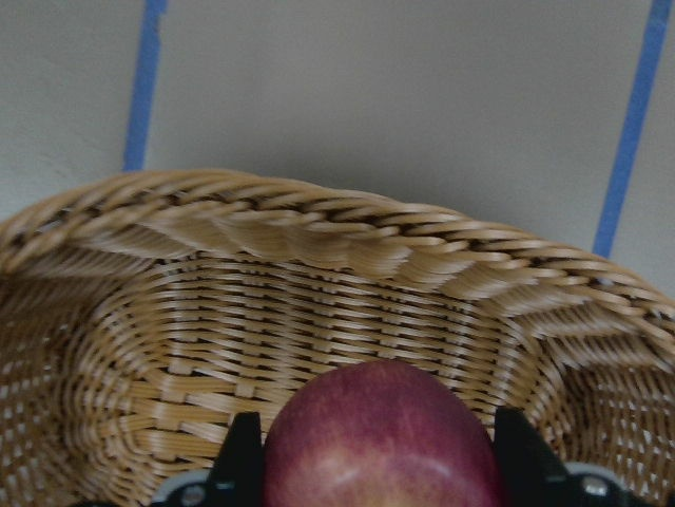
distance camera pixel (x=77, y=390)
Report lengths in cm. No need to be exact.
23 centimeters.
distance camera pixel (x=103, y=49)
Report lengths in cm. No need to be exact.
23 centimeters.
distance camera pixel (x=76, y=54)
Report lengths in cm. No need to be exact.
23 centimeters.
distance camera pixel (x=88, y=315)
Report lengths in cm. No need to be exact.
22 centimeters.
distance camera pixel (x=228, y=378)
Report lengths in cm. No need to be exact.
23 centimeters.
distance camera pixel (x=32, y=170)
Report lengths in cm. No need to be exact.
23 centimeters.
